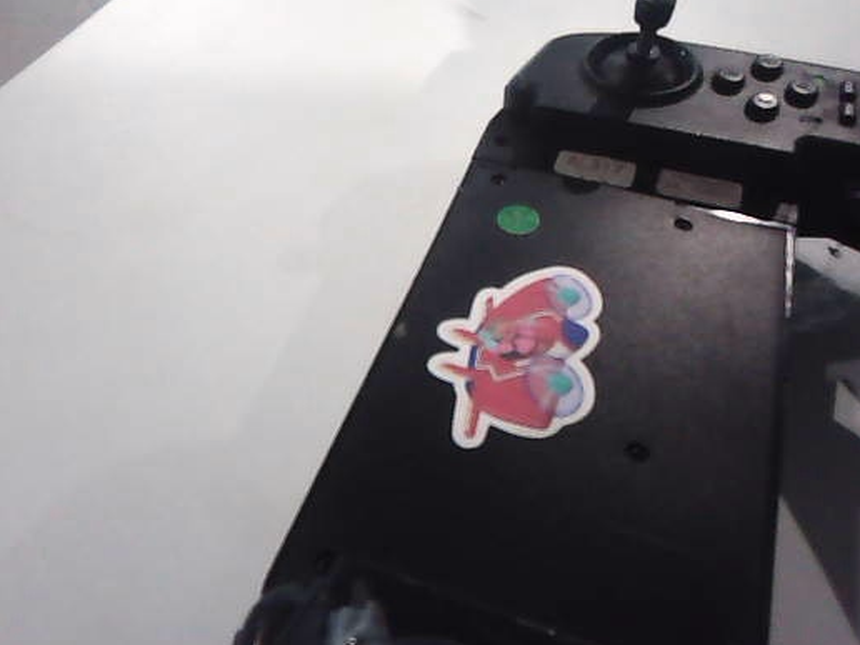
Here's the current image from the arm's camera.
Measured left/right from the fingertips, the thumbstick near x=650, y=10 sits 7 cm to the right.
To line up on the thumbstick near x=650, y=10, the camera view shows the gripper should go up.
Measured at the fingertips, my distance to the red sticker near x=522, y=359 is 8 cm.
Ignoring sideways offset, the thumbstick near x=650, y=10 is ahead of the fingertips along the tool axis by 13 cm.
